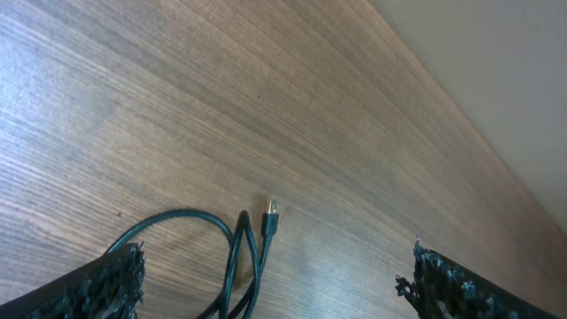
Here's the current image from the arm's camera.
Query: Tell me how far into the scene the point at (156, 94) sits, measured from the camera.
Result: About 8.7 in.
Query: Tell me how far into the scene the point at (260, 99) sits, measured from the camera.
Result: About 10.6 in.
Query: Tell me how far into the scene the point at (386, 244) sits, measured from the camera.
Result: About 13.6 in.
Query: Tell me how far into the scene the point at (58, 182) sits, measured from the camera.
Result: About 7.2 in.
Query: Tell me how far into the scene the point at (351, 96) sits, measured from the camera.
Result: About 13.1 in.
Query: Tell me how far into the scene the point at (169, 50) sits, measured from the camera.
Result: About 9.0 in.
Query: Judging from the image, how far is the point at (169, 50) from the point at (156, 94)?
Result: About 1.5 in.
